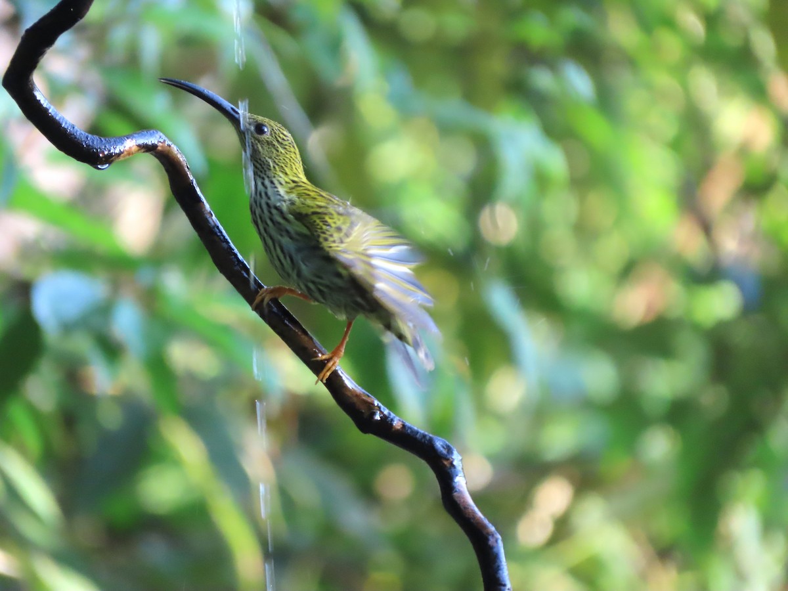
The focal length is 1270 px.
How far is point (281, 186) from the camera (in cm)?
57.4
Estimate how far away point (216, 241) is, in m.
0.505
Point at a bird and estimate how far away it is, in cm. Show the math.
Position in the image: (324, 241)
Opposite edges: (173, 78), (431, 369)
Size in pixels = √((431 − 173)² + (369 − 78)²) = 389 px
True size ≈ 17.0 cm
Distance from the camera = focal length × true size ÷ size in pixels = 1270 × 17.0 ÷ 389 = 55.5 cm
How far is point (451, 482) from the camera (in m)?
0.509
